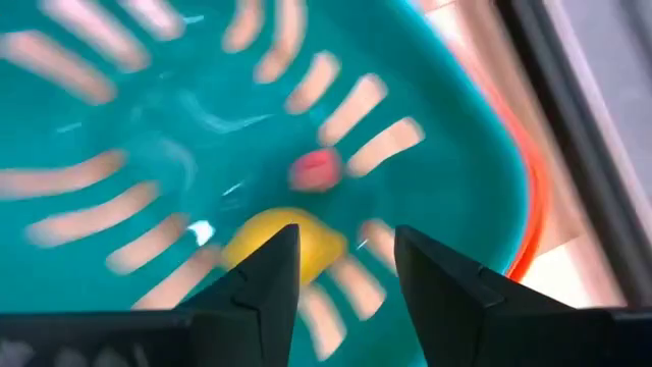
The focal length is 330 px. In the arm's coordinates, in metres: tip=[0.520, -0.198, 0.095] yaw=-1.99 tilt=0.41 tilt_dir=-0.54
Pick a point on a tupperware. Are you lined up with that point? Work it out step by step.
Tupperware: at (459, 153)
Where the gripper would land: (334, 219)
Offset right in the image ≈ 0.045 m
Offset up in the image ≈ 0.031 m
Image right, in the arm's axes = (cos(yaw), sin(yaw)) = (cos(-1.99), sin(-1.99)) = (-0.407, -0.913)
Image up, in the arm's axes = (-sin(yaw), cos(yaw)) = (0.913, -0.407)
Move = offset right * image right + offset up * image up = 0.045 * (-0.407, -0.913) + 0.031 * (0.913, -0.407) = (0.010, -0.054) m
Goal = tip + move = (0.520, -0.198) + (0.010, -0.054) = (0.530, -0.252) m
Length of the move = sqrt(0.010^2 + (-0.054)^2) = 0.055 m
Lined up (within 0.02 m)? 0.055 >= 0.02, so no
